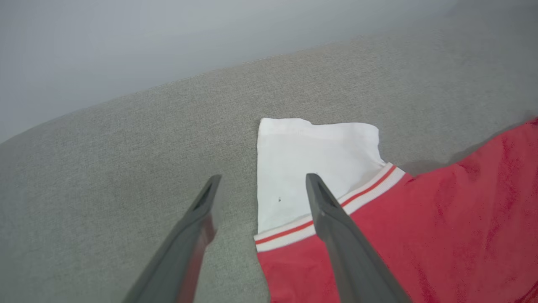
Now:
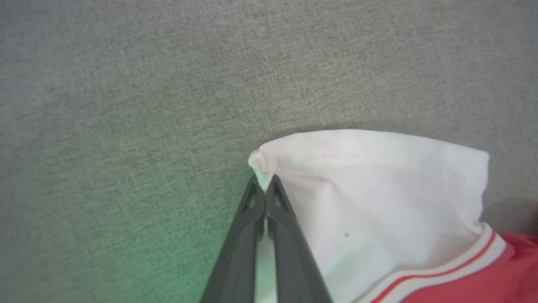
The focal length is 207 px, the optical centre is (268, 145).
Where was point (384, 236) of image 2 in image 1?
[337, 174]
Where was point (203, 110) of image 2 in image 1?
[248, 127]
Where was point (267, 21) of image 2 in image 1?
[274, 92]
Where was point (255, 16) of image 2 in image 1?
[269, 91]
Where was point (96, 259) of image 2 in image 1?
[196, 195]
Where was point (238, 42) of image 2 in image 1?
[262, 101]
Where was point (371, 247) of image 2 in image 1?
[331, 179]
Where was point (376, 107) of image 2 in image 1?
[327, 121]
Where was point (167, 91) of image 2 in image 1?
[234, 121]
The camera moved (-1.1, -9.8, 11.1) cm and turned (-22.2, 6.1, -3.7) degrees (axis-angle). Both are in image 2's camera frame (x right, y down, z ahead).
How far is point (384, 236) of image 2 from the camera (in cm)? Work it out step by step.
Same point in image 1: (337, 174)
Lens distortion: small
With the camera's turn undone = (337, 174) rotated by (22.2, -6.1, 3.7) degrees = (315, 97)
Parallax in y = 97 − 236 = -139 px
Pixels from centre = 97 − 145 = -48 px
Depth = (focal length × move down − pixels from centre × move ahead) / parallax = (207 × (-9.8) − (-48) × 11.1) / (-139) = (-2028.6 − (-532.8)) / (-139) = -1495.8 / (-139) = 10.8 cm
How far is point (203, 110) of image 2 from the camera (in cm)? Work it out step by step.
Same point in image 1: (248, 127)
Lens distortion: small
With the camera's turn undone = (248, 127) rotated by (22.2, -6.1, 3.7) degrees = (226, 35)
Parallax in y = 35 − 110 = -75 px
Pixels from centre = 35 − 145 = -110 px
Depth = (focal length × move down − pixels from centre × move ahead) / parallax = (207 × (-9.8) − (-110) × 11.1) / (-75) = (-2028.6 − (-1221)) / (-75) = -807.6 / (-75) = 10.8 cm
